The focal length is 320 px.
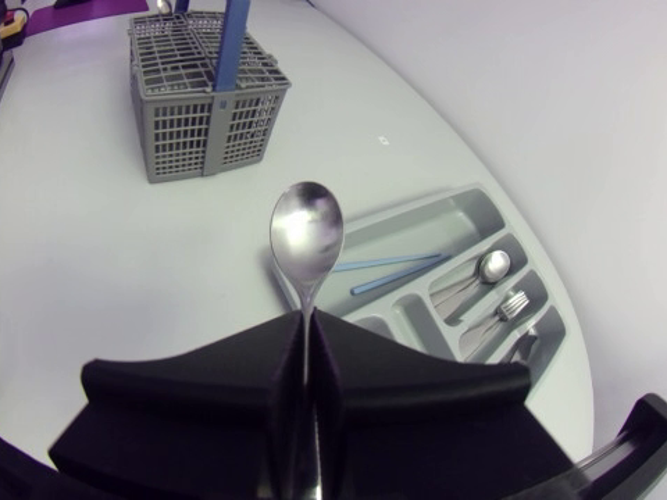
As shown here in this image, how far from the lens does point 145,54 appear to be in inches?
9.27

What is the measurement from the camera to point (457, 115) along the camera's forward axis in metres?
0.65

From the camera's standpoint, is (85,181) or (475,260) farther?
(475,260)

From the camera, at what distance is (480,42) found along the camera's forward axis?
528 millimetres

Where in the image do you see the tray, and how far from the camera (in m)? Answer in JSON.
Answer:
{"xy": [470, 215], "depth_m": 0.477}

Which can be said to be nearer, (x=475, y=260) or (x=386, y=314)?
(x=386, y=314)

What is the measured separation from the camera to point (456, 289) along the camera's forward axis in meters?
0.39

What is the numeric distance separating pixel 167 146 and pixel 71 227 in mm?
133

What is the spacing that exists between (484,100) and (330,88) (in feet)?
1.13

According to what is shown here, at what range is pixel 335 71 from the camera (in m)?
0.59

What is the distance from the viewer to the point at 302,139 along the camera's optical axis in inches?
16.90

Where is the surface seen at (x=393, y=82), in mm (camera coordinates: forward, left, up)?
(675, -152, 399)

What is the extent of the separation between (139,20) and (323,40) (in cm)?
51.9

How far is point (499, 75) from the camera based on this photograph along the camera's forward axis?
1.740 ft

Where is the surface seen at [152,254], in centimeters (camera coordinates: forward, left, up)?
(26.6, 17.2, -0.6)

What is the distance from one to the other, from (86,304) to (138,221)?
101 millimetres

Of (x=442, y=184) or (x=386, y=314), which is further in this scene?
(x=442, y=184)

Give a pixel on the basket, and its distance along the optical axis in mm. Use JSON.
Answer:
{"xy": [206, 90], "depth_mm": 230}

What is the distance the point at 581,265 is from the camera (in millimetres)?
519
